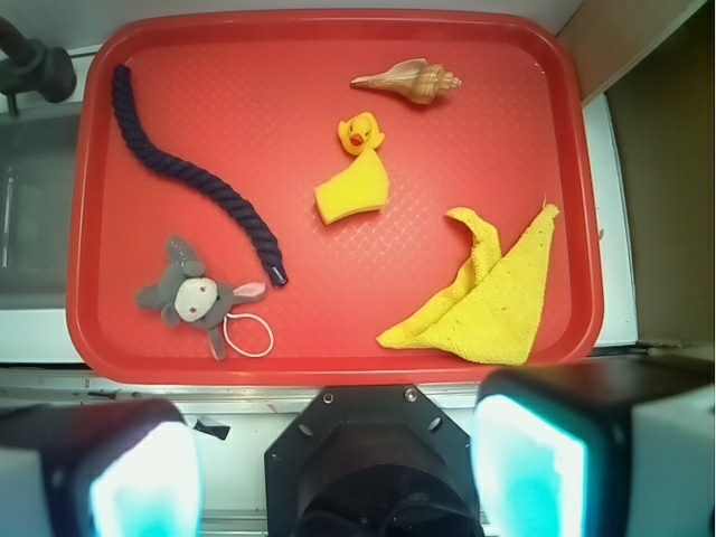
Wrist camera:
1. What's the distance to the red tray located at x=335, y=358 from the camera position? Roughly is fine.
Roughly 28 centimetres.
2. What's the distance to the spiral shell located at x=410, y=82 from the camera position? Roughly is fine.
Roughly 28 centimetres.
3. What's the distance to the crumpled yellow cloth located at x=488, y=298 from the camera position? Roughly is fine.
Roughly 27 centimetres.
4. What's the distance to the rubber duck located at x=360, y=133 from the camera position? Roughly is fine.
Roughly 28 centimetres.
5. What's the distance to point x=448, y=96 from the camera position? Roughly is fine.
Roughly 30 centimetres.
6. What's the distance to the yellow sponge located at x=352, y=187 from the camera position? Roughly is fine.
Roughly 27 centimetres.
